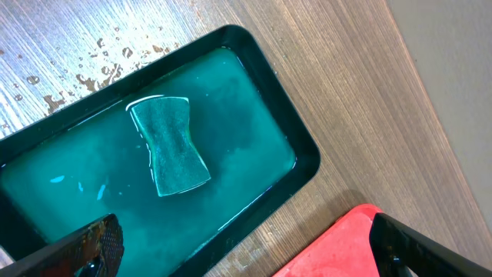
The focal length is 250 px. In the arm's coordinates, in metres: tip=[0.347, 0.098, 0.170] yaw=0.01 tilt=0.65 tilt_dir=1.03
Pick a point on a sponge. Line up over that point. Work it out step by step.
Sponge: pixel (159, 114)
Where the gripper would land: (185, 187)
Error right in the picture ≈ -0.026 m
Error up in the picture ≈ 0.067 m
Picture right, in the arm's axes = (cos(yaw), sin(yaw)) = (cos(0.01), sin(0.01)) = (1.000, 0.010)
Picture up, in the arm's axes = (-sin(yaw), cos(yaw)) = (-0.010, 1.000)
Move = error right × picture right + error up × picture up = -0.026 × (1.000, 0.010) + 0.067 × (-0.010, 1.000) = (-0.027, 0.067) m
Target = tip + move = (0.347, 0.098) + (-0.027, 0.067) = (0.320, 0.165) m
Length of the move = √((-0.027)² + 0.067²) = 0.072 m
Lined up already (within 0.02 m)? 0.072 ≥ 0.02, so no
